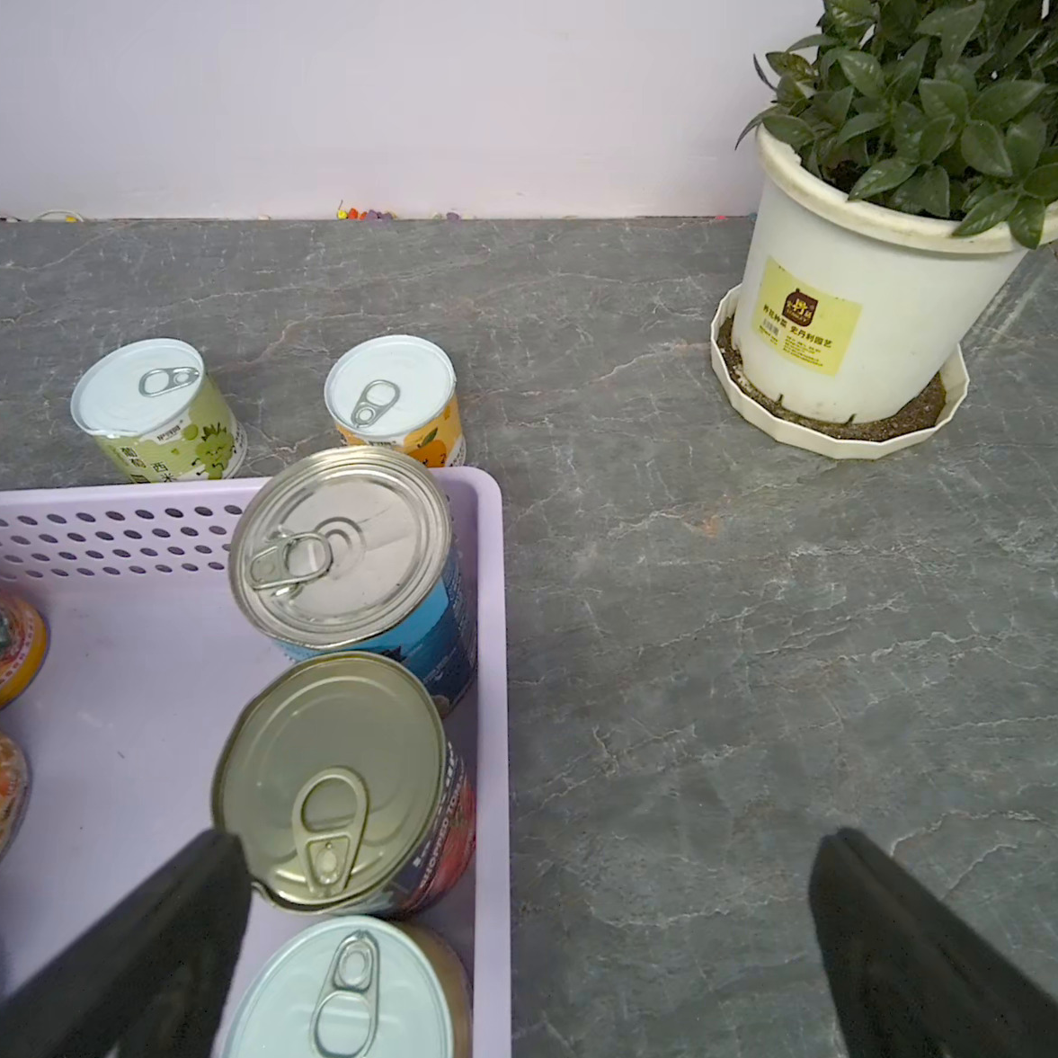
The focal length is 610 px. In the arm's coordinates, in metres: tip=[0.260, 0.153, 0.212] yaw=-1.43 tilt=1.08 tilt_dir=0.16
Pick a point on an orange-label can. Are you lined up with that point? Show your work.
Orange-label can: pixel (394, 401)
Where the gripper would land, going straight down: (543, 940)
Gap right in the image: about -0.080 m
Gap up in the image: about 0.238 m
Image right, in the arm's axes = (cos(yaw), sin(yaw)) = (cos(-1.43), sin(-1.43)) = (0.140, -0.990)
Image up, in the arm's axes = (-sin(yaw), cos(yaw)) = (0.990, 0.140)
Move = gap right * image right + gap up * image up = -0.080 * (0.140, -0.990) + 0.238 * (0.990, 0.140) = (0.224, 0.113) m
Target = tip + move = (0.260, 0.153) + (0.224, 0.113) = (0.484, 0.266) m
Distance to move = sqrt(0.224^2 + 0.113^2) = 0.251 m
Lined up (within 0.02 m)? 0.251 >= 0.02, so no
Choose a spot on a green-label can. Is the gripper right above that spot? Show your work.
Green-label can: pixel (156, 410)
Where the gripper would land, going straight down: (543, 940)
Gap right in the image: about -0.217 m
Gap up in the image: about 0.235 m
Image right, in the arm's axes = (cos(yaw), sin(yaw)) = (cos(-1.43), sin(-1.43)) = (0.140, -0.990)
Image up, in the arm's axes = (-sin(yaw), cos(yaw)) = (0.990, 0.140)
Move = gap right * image right + gap up * image up = -0.217 * (0.140, -0.990) + 0.235 * (0.990, 0.140) = (0.202, 0.248) m
Target = tip + move = (0.260, 0.153) + (0.202, 0.248) = (0.462, 0.401) m
Distance to move = sqrt(0.202^2 + 0.248^2) = 0.320 m
Lined up (within 0.02 m)? 0.320 >= 0.02, so no
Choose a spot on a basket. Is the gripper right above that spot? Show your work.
Basket: pixel (103, 537)
Where the gripper would land, going straight down: (543, 940)
Gap right in the image: about -0.223 m
Gap up in the image: about 0.159 m
Image right, in the arm's axes = (cos(yaw), sin(yaw)) = (cos(-1.43), sin(-1.43)) = (0.140, -0.990)
Image up, in the arm's axes = (-sin(yaw), cos(yaw)) = (0.990, 0.140)
Move = gap right * image right + gap up * image up = -0.223 * (0.140, -0.990) + 0.159 * (0.990, 0.140) = (0.126, 0.243) m
Target = tip + move = (0.260, 0.153) + (0.126, 0.243) = (0.386, 0.396) m
Distance to move = sqrt(0.126^2 + 0.243^2) = 0.274 m
Lined up (within 0.02 m)? 0.274 >= 0.02, so no
